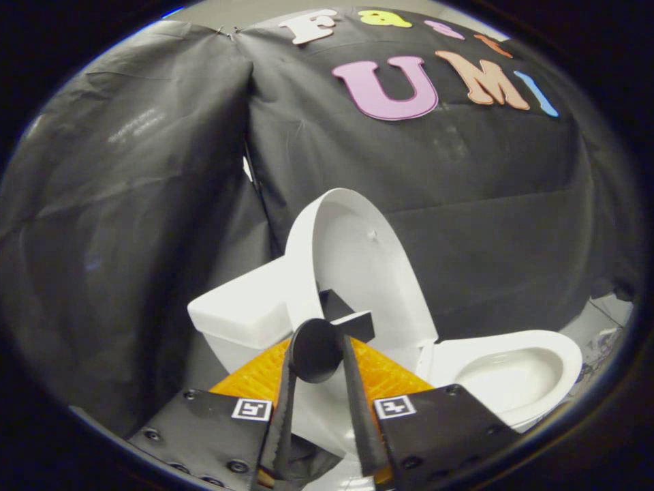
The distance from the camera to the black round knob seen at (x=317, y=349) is 11.5 cm.
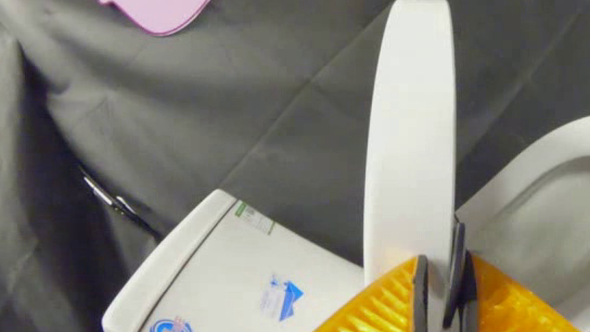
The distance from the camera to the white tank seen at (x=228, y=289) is 37.7 cm.
